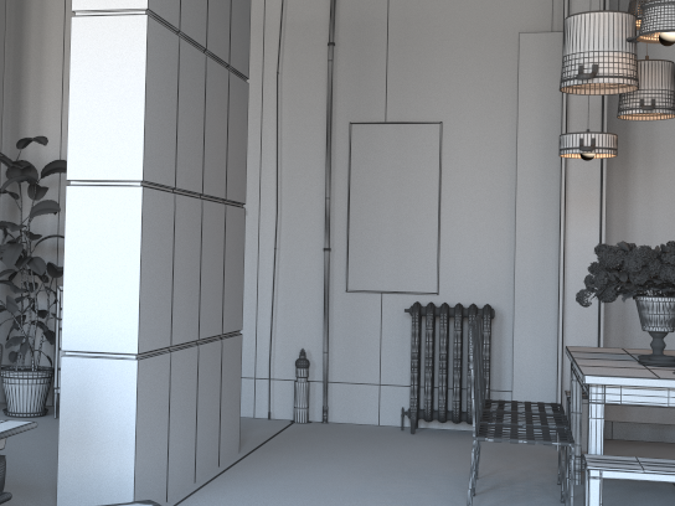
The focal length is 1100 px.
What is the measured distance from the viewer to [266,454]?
7.13m

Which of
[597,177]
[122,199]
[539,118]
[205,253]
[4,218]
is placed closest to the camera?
[122,199]

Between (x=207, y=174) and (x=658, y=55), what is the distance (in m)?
3.73

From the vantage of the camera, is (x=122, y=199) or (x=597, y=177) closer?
(x=122, y=199)

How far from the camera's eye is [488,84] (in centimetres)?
850

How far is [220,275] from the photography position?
259 inches

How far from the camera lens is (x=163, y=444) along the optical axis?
5.56m

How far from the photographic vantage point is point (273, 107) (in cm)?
876

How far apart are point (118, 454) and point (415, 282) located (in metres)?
3.85

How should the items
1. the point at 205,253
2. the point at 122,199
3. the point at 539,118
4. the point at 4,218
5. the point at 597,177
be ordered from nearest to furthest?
the point at 122,199 → the point at 205,253 → the point at 597,177 → the point at 539,118 → the point at 4,218

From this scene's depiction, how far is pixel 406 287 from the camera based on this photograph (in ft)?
28.1

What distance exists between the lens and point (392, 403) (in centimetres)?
858

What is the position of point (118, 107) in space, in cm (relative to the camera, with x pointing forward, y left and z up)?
(517, 104, 69)

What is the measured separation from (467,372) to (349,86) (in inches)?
94.6

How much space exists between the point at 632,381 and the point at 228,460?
2.88 meters

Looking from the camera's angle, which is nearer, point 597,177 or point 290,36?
point 597,177

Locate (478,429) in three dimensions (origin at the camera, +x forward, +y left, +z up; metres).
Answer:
(5.24, -0.66, -0.83)

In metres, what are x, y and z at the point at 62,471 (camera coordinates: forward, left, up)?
(5.20, 1.31, -1.05)

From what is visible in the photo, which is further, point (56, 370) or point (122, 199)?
point (56, 370)

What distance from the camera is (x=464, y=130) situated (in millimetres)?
8519

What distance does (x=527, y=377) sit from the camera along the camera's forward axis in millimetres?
8255

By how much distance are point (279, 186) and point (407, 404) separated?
1.98m

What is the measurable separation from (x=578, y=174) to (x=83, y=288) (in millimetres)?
3935
